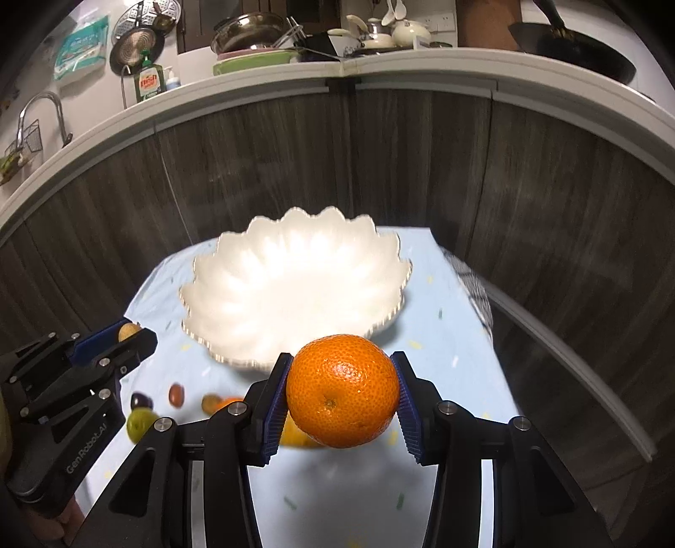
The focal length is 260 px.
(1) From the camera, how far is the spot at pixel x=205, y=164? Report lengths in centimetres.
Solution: 45.1 cm
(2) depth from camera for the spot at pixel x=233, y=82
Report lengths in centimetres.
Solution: 35.9 cm
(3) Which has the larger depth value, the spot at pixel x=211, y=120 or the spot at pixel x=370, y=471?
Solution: The spot at pixel x=211, y=120
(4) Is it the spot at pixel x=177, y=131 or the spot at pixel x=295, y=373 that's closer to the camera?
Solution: The spot at pixel x=295, y=373
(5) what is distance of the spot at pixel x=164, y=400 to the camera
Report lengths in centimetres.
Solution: 24.1 cm
